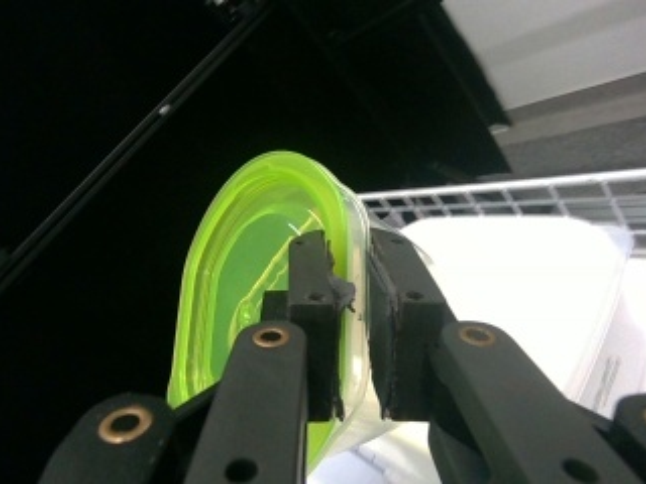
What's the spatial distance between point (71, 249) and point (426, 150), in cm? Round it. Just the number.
115

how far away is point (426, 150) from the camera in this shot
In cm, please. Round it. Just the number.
155

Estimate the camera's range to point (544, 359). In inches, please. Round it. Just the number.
6

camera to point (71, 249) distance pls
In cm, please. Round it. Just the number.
101

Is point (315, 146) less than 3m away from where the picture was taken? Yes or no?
yes

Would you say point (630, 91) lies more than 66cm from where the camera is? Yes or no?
yes

